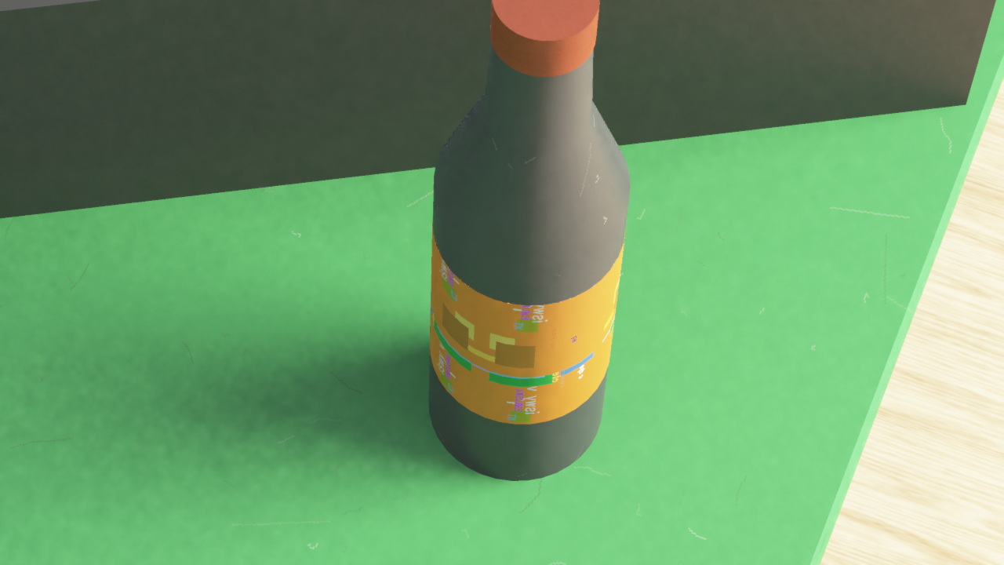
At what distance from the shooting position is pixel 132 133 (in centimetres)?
102.2

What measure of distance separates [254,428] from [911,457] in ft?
2.756

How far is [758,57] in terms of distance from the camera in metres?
1.044

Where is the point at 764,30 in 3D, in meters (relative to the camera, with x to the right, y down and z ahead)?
(0.091, -0.087, 1.031)

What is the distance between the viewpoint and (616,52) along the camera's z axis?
40.45 inches

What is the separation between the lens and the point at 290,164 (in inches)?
41.47

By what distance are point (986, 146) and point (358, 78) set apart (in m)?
0.957

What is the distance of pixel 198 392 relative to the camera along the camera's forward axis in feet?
3.340

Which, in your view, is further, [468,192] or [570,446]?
[570,446]

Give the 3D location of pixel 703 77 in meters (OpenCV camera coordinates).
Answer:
(0.071, -0.073, 1.049)

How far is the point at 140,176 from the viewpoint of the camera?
1045 millimetres

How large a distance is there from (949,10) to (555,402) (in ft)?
0.682

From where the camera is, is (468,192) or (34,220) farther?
(34,220)

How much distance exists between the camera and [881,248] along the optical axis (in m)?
1.058

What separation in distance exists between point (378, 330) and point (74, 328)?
105 millimetres

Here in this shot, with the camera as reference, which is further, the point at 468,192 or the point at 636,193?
the point at 636,193

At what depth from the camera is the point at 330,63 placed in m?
1.006
